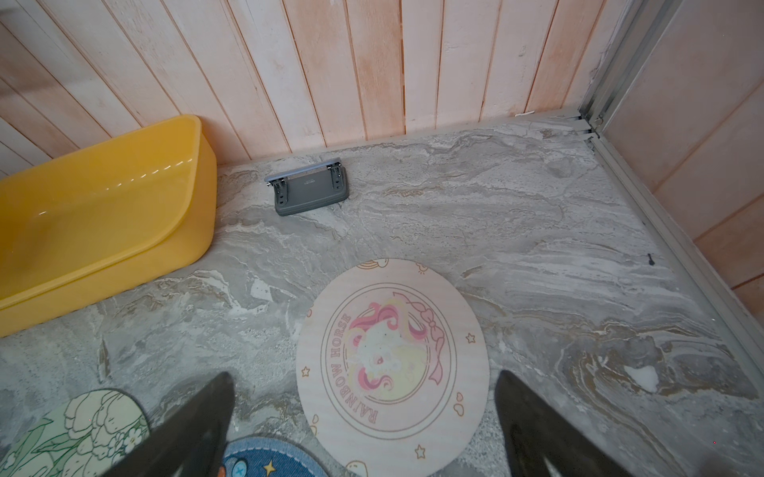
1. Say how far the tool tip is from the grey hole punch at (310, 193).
303 millimeters
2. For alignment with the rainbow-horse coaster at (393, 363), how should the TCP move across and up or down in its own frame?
Right: 22 millimeters, down: 125 millimeters
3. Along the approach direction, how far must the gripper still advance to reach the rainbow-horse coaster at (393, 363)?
112 millimeters
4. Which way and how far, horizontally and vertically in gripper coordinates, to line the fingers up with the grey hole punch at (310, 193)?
Left: 83 millimeters, down: 28 millimeters
